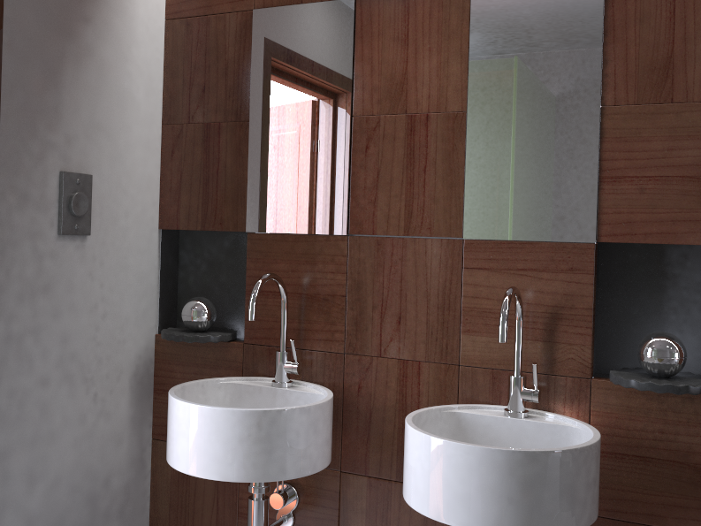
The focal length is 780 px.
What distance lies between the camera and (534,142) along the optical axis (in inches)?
74.7

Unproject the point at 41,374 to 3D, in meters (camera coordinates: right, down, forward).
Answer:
(-0.78, 0.28, 1.95)

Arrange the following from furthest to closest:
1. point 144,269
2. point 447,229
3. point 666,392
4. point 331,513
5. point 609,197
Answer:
point 144,269
point 331,513
point 447,229
point 609,197
point 666,392

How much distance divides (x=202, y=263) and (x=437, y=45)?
3.22 ft

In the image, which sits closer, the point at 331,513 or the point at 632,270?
the point at 632,270

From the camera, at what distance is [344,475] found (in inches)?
83.5

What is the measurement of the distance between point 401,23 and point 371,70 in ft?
0.47

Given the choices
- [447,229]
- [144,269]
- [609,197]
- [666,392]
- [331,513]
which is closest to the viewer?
[666,392]

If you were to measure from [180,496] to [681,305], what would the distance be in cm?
149

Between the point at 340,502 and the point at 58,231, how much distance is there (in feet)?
3.38

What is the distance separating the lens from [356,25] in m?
2.08

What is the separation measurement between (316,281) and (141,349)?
23.2 inches

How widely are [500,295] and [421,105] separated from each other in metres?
0.52

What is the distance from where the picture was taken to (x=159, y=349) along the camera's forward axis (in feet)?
7.74

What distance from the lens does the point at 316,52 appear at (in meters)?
2.13

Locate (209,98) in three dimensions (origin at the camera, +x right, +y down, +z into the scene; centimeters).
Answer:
(-41, -48, 227)

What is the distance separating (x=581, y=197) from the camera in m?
1.86

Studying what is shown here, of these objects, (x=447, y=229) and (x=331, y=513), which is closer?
(x=447, y=229)

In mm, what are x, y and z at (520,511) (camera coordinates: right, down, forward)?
(326, 477, 1536)

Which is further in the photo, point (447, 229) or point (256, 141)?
point (256, 141)

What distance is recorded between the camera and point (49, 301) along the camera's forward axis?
196 cm

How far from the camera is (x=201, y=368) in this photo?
7.54 ft

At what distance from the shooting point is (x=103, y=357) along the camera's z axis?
2.16m
